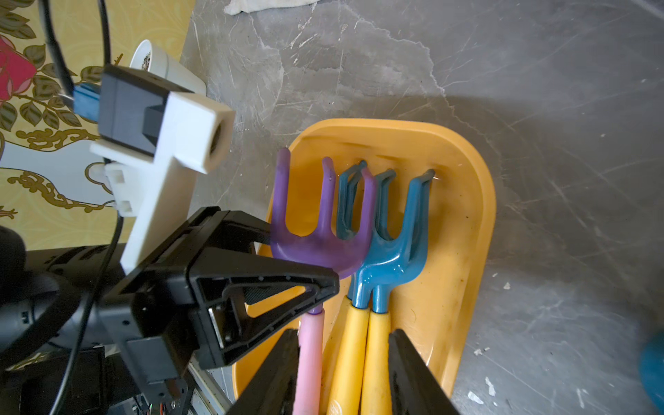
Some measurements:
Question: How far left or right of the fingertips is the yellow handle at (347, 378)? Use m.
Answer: Roughly 0.006 m right.

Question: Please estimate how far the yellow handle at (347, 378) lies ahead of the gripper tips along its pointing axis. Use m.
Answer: It's 0.043 m.

